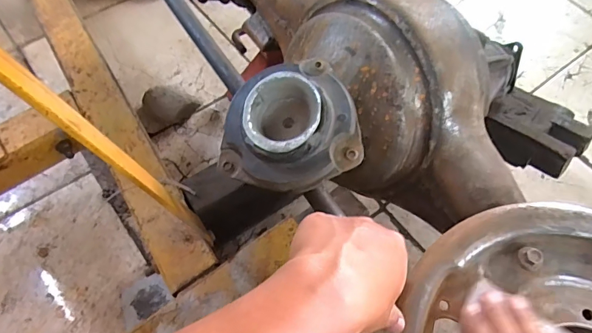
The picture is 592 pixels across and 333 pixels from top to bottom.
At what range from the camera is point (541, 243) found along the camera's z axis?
0.372 meters

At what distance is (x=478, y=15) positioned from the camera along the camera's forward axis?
968 millimetres

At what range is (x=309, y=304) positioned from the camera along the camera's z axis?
0.712ft

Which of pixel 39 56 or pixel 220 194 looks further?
pixel 39 56

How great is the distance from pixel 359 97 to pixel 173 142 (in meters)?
0.497

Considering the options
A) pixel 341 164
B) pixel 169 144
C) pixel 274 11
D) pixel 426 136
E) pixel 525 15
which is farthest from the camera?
pixel 525 15

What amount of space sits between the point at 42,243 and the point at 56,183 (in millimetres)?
115

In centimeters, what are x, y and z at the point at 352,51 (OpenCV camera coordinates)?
(5.6, -11.5, 41.2)

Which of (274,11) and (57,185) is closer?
(274,11)

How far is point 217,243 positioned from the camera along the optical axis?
60.1 centimetres

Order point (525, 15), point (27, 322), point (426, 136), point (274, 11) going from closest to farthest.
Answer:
1. point (426, 136)
2. point (274, 11)
3. point (27, 322)
4. point (525, 15)

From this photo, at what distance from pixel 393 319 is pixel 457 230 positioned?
0.339ft

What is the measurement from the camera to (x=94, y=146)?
0.306 m

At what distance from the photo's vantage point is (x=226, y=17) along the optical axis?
3.152 ft

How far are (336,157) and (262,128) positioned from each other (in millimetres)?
79

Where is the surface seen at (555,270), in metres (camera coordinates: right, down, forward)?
(0.230, 0.092, 0.366)

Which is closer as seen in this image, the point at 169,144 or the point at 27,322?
the point at 27,322

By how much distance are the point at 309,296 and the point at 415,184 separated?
27.6 cm

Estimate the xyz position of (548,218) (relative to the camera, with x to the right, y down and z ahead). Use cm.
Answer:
(22.8, 4.7, 37.4)

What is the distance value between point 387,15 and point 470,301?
10.95 inches

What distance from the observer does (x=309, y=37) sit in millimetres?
467

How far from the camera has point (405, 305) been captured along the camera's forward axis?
0.344m

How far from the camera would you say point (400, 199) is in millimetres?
492
